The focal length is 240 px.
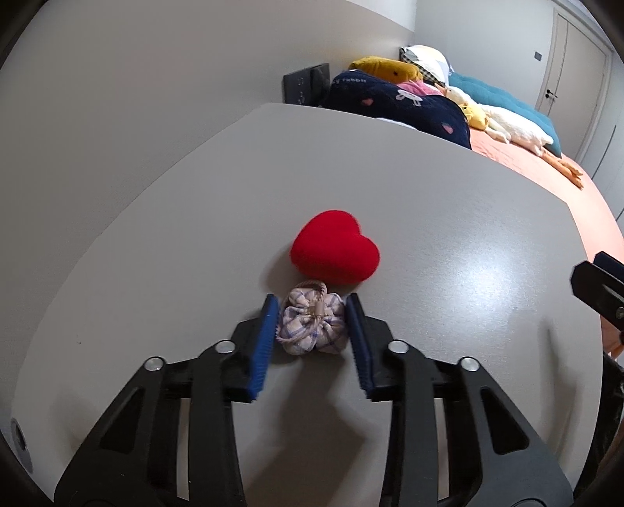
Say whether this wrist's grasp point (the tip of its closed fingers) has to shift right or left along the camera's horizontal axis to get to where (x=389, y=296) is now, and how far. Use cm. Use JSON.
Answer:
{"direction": "right", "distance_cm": 4.4}

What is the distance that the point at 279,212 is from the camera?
0.17 meters

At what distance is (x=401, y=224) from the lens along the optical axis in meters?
0.17

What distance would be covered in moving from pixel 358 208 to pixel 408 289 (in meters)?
0.07

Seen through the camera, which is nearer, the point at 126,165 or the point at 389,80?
the point at 126,165

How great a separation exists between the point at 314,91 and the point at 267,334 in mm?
469

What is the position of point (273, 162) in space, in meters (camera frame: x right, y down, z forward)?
(-0.038, -0.083, 0.218)

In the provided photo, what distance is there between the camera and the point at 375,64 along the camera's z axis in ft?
1.52

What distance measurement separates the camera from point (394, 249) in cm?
15.3

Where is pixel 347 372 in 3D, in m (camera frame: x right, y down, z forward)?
(0.017, 0.061, 0.107)

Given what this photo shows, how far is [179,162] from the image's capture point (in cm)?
22.9

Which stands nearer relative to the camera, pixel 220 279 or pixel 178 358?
pixel 178 358

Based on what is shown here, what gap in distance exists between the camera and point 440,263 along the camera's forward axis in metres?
0.14

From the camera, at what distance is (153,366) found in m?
0.06

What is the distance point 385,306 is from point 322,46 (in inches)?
20.25

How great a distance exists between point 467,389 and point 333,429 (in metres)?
0.07

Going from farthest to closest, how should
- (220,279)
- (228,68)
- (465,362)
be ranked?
(228,68), (220,279), (465,362)

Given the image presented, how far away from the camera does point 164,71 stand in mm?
153

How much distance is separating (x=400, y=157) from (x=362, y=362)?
0.21 meters

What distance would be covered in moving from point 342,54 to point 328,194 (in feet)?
1.73

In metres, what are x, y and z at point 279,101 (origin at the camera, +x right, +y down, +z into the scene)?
(-0.058, -0.249, 0.350)

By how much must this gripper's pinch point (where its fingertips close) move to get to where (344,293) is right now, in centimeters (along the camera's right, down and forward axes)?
(1.8, -0.9, 0.4)

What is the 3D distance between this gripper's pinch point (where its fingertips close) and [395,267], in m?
0.06

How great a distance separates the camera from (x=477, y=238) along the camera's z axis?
0.16 m

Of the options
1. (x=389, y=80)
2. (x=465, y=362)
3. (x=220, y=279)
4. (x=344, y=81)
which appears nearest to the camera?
(x=465, y=362)

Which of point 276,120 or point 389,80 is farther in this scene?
point 389,80

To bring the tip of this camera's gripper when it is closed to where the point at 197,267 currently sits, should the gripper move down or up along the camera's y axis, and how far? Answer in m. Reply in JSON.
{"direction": "up", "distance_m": 0.023}
